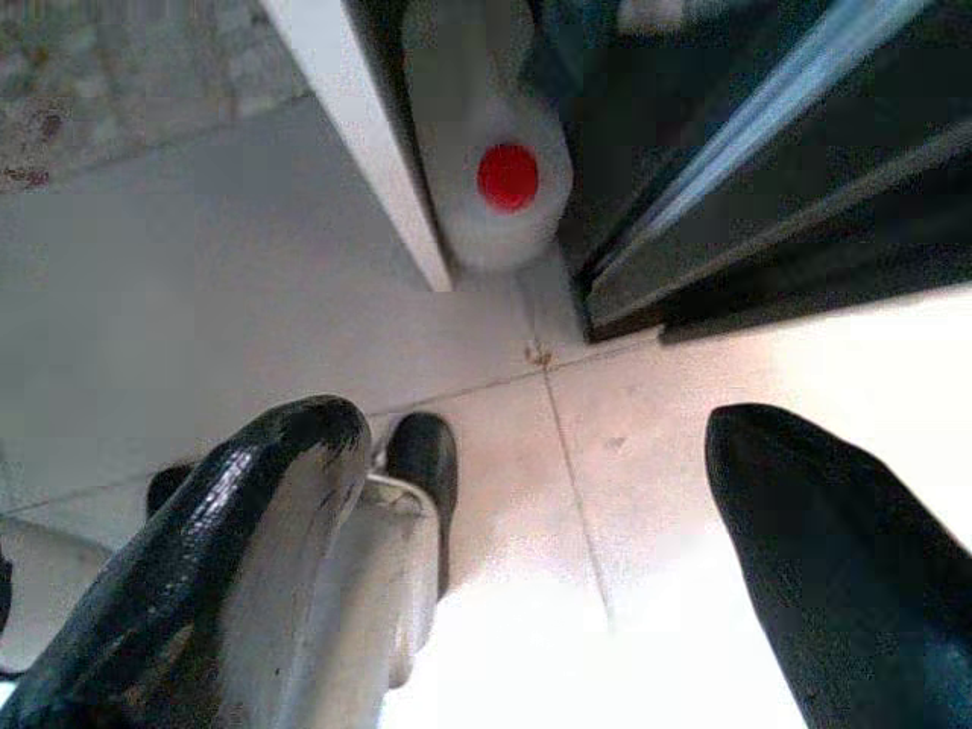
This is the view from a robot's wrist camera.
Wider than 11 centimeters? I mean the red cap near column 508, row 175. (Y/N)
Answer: N
